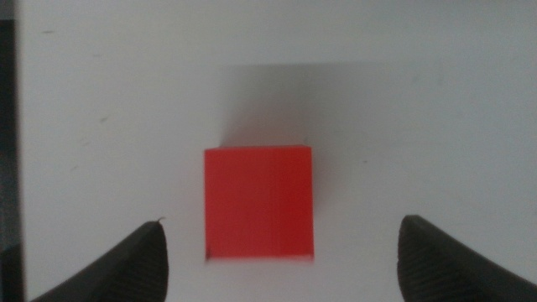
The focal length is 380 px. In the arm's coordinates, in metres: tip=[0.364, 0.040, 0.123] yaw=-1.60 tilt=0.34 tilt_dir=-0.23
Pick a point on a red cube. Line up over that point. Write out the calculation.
Red cube: at (259, 201)
Going straight down, the gripper lands at: (269, 213)
Error right in the image: about -0.004 m
Error up in the image: about 0.006 m
Image right, in the arm's axes = (cos(yaw), sin(yaw)) = (cos(-1.60), sin(-1.60)) = (-0.029, -1.000)
Image up, in the arm's axes = (-sin(yaw), cos(yaw)) = (1.000, -0.029)
Move = error right * image right + error up * image up = -0.004 * (-0.029, -1.000) + 0.006 * (1.000, -0.029) = (0.006, 0.004) m
New position = tip + move = (0.364, 0.040) + (0.006, 0.004) = (0.370, 0.044) m
Length of the move = sqrt(0.006^2 + 0.004^2) = 0.007 m
Lined up before the move (within 0.02 m)? 0.007 < 0.02, so yes
